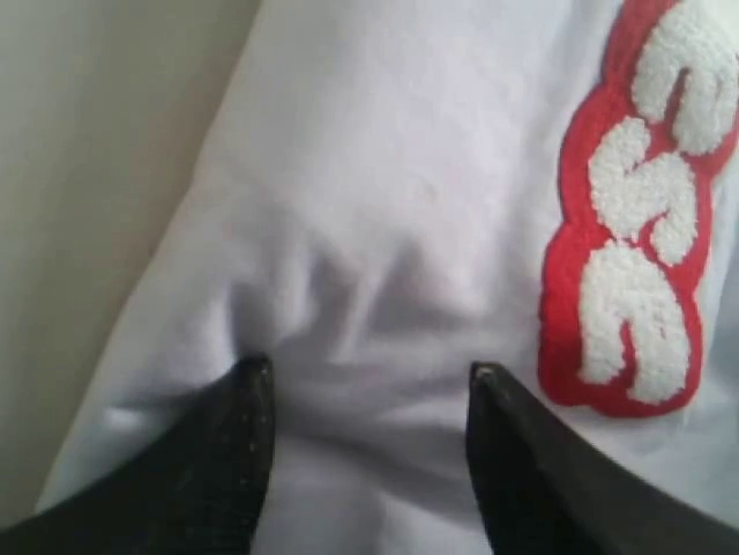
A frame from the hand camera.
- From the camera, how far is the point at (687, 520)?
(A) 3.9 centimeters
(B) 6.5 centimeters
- (B)
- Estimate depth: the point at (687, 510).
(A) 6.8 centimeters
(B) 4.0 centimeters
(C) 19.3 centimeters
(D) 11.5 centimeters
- (A)
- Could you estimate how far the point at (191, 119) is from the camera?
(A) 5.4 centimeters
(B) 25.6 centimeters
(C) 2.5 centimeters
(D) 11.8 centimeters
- (D)
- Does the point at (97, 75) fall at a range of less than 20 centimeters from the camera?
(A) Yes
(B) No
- (A)
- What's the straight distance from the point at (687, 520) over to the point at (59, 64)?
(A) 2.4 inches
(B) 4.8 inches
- (B)
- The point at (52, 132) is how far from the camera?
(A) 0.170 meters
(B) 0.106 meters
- (B)
